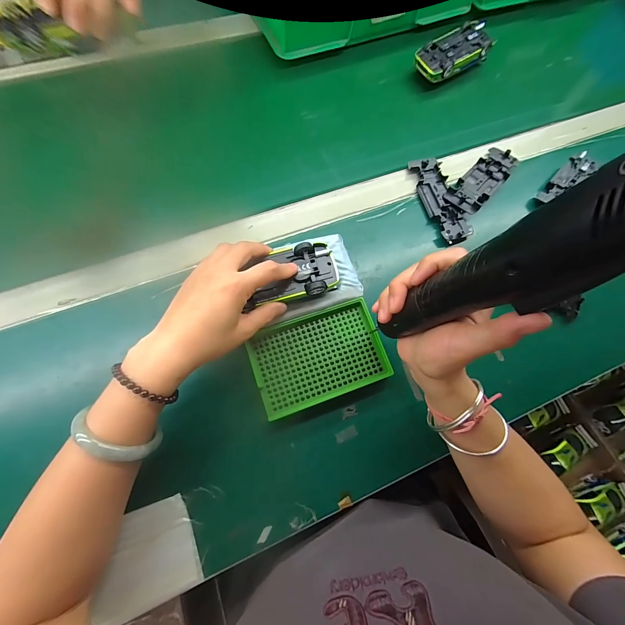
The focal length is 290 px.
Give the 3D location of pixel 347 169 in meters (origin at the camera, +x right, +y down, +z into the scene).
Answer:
(0.049, -0.198, 0.404)

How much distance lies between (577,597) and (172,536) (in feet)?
1.091

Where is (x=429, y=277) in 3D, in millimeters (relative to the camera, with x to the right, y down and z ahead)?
(84, -25, 209)

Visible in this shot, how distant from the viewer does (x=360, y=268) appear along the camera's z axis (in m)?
0.359

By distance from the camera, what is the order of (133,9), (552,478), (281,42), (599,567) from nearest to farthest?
(599,567) < (552,478) < (133,9) < (281,42)

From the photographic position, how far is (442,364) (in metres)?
0.211

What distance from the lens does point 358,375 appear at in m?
0.314

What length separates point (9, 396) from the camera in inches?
14.18

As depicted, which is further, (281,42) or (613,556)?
(281,42)

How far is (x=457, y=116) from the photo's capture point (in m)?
0.424

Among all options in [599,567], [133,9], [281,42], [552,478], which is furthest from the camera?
[281,42]

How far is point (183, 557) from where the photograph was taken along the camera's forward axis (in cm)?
26.9

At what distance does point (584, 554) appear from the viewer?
23.4cm

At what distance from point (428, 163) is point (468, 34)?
0.232m

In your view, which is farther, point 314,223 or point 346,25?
point 346,25

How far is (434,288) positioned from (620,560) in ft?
0.906

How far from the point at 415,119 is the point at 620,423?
598 mm

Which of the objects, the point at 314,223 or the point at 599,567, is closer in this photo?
the point at 599,567

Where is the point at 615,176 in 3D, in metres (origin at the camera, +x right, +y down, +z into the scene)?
(0.111, -0.050, 0.106)

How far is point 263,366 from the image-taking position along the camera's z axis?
12.09 inches

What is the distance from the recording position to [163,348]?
0.223 meters

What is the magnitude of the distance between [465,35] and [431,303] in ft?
1.637

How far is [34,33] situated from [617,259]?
0.513m
